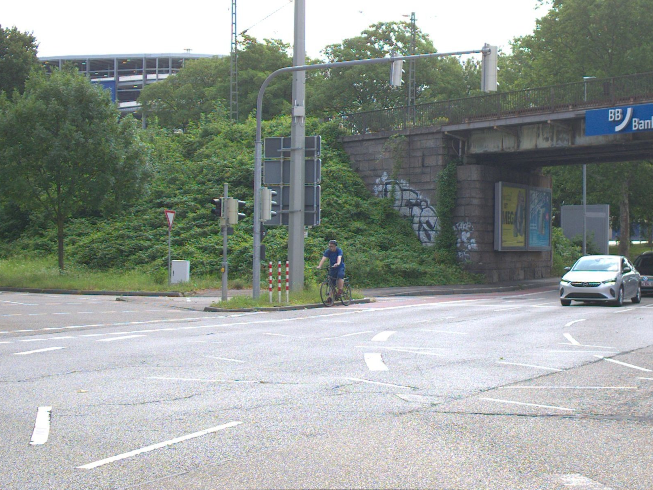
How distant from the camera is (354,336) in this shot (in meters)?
32.5

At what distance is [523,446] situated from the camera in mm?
12067

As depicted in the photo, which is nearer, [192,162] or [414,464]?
[414,464]

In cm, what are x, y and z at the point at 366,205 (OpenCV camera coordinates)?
(174, -172, 6129)

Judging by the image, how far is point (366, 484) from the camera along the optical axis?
9.96m

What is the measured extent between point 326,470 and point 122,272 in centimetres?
4928

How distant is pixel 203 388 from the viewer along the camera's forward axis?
19097 mm

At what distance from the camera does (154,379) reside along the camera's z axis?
20716mm

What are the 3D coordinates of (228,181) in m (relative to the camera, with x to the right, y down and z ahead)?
(-4.48, -2.88, 63.84)

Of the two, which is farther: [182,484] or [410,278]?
[410,278]

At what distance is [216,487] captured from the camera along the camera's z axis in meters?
9.98

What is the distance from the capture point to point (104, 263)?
209 ft

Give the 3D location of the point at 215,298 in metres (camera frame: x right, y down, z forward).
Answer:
(-4.15, 1.99, 52.48)

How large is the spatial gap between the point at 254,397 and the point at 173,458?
5975mm

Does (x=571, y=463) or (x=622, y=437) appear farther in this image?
(x=622, y=437)

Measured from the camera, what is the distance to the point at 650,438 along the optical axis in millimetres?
12574

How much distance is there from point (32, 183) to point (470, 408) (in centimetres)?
4536

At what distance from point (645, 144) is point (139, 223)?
2923 centimetres

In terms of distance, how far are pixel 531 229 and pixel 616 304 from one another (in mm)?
21241

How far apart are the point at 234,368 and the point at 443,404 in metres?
6.72

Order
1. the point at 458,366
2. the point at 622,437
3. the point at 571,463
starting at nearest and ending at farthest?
the point at 571,463, the point at 622,437, the point at 458,366

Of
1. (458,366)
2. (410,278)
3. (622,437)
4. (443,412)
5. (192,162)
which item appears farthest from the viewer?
(192,162)

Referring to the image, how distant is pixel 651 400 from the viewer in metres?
16.5
